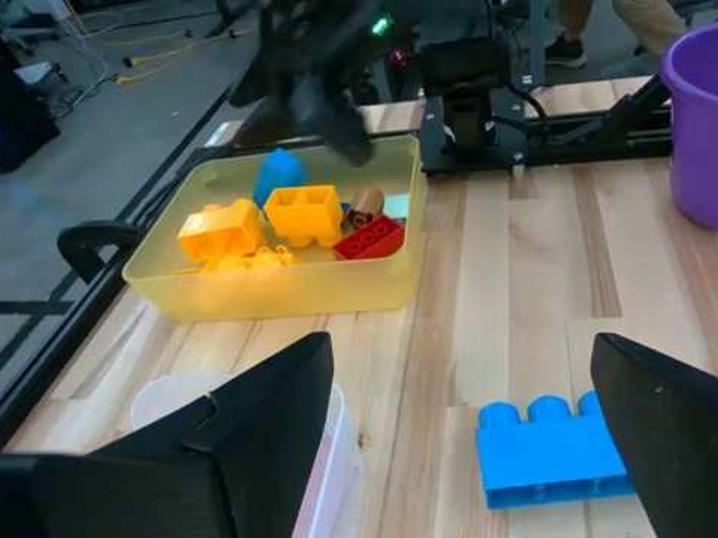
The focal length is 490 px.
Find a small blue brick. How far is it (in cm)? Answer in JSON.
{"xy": [551, 462], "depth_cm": 27.7}
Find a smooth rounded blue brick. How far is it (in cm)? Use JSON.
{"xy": [548, 408], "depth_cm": 30.4}
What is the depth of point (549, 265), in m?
0.429
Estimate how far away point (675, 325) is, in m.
0.364
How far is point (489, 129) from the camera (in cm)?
52.8
